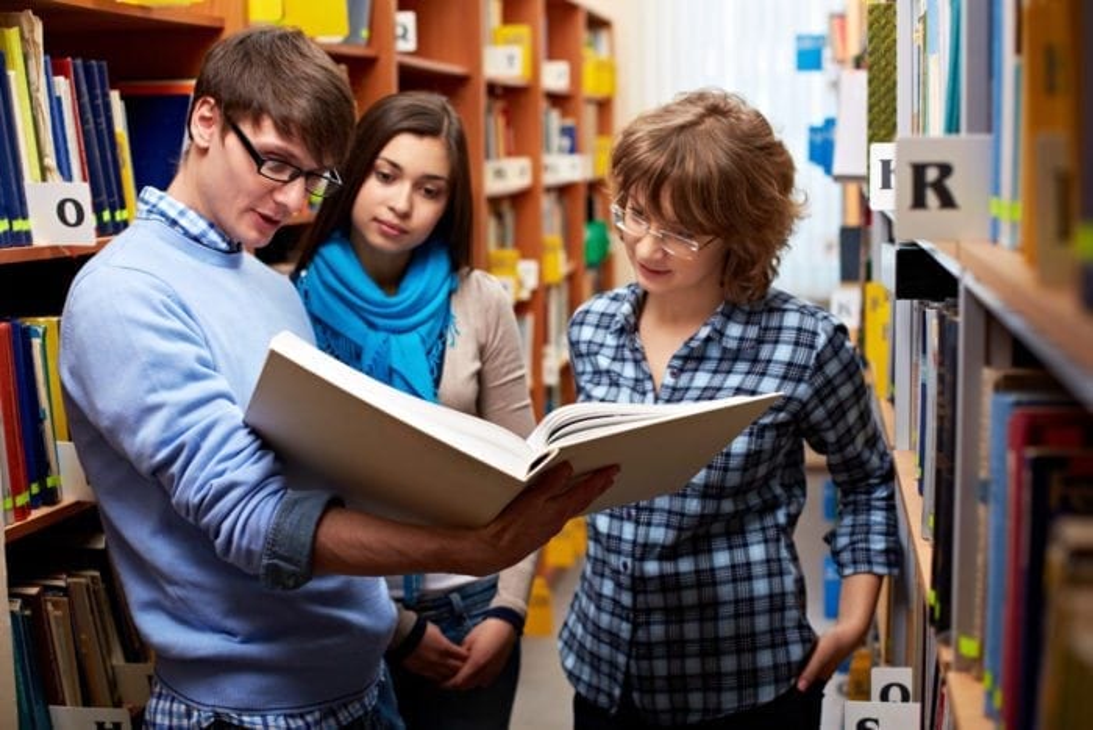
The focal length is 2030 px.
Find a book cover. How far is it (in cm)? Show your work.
Position in the image: (466, 444)
Edges: (245, 416), (779, 397)
Apparent size = sqrt((779 - 245)^2 + (416 - 397)^2) = 534 px
True size ≈ 52.3 cm
Distance from the camera = focal length * true size / apparent size = 2030 * 52.3 / 534 = 198.8 cm
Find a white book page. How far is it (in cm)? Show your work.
Position in the image: (414, 410)
Edges: (274, 341), (526, 463)
Apparent size = sqrt((526 - 274)^2 + (463 - 341)^2) = 280 px
True size ≈ 27.4 cm
Distance from the camera = focal length * true size / apparent size = 2030 * 27.4 / 280 = 198.7 cm
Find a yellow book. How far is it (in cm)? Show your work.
Position in the image: (124, 155)
Edges: (116, 89), (131, 219)
Apparent size = sqrt((131 - 116)^2 + (219 - 89)^2) = 131 px
True size ≈ 16.9 cm
Distance from the camera = focal length * true size / apparent size = 2030 * 16.9 / 131 = 261.9 cm
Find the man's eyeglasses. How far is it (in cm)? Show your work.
Position in the image: (289, 169)
Edges: (228, 127), (334, 189)
Apparent size = sqrt((334 - 228)^2 + (189 - 127)^2) = 123 px
True size ≈ 13.5 cm
Distance from the camera = focal length * true size / apparent size = 2030 * 13.5 / 123 = 222.8 cm
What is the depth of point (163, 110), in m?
2.704
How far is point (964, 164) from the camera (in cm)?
177.4
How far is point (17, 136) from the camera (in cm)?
241.2
